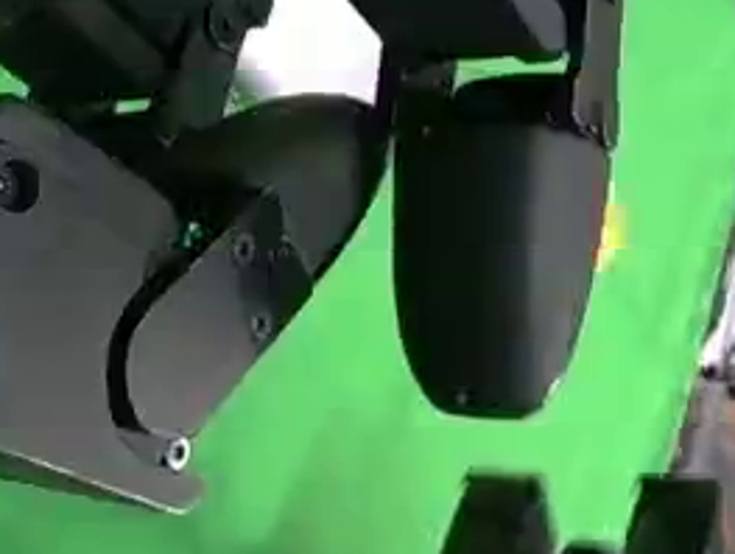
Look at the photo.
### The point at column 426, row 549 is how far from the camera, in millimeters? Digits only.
505

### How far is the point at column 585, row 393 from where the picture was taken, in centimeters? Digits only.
63.8

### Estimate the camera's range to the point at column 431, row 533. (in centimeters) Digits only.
50.9

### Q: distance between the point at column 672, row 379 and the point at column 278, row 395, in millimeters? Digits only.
418

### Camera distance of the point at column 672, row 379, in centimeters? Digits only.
75.4

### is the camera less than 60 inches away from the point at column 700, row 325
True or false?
True

